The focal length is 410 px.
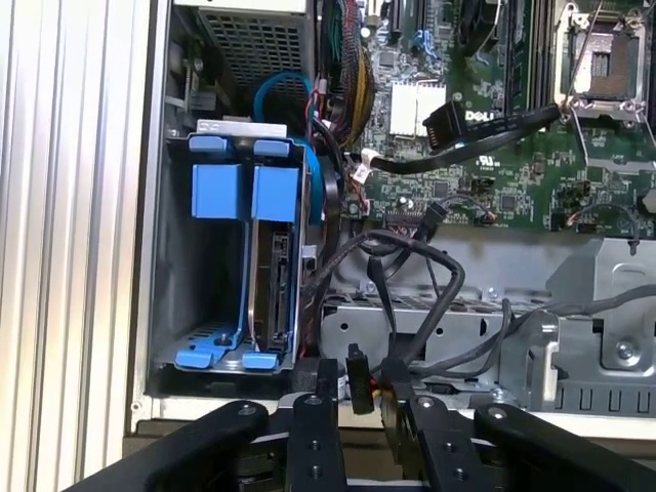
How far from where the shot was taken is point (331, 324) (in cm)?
25.5

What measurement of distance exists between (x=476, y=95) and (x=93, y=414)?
0.424m

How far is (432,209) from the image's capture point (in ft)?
1.023

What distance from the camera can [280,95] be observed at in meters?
0.270

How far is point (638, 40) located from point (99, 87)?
0.462 m

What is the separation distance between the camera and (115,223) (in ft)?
1.144

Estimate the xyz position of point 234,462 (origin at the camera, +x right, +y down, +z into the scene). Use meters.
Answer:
(-0.023, 0.051, 0.097)

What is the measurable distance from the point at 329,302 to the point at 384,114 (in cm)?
16.8

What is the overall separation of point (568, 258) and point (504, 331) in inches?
3.73

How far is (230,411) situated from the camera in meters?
0.105

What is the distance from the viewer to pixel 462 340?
0.256m

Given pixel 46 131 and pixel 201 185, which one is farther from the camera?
pixel 46 131

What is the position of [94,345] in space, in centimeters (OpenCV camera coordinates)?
(-20.2, 8.3, 34.7)

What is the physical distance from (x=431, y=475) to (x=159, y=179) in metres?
0.168

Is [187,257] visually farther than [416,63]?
No

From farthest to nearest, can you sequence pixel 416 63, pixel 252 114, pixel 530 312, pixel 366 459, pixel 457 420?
pixel 416 63
pixel 252 114
pixel 530 312
pixel 366 459
pixel 457 420

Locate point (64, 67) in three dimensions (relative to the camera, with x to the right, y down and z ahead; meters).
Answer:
(-0.230, -0.160, 0.349)

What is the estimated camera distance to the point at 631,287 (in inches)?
10.10

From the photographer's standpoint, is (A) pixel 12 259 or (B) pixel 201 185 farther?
(A) pixel 12 259

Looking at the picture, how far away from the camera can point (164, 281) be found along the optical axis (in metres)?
0.213

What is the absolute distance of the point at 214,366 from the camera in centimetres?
20.0

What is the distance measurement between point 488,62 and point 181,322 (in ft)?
1.026

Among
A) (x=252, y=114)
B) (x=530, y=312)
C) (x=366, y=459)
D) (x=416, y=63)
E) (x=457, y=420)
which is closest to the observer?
(x=457, y=420)
